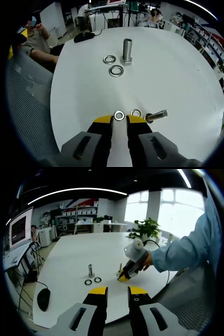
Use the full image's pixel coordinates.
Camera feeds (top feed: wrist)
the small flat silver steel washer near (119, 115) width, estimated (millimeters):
19
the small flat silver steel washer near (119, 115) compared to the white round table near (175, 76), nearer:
small flat silver steel washer
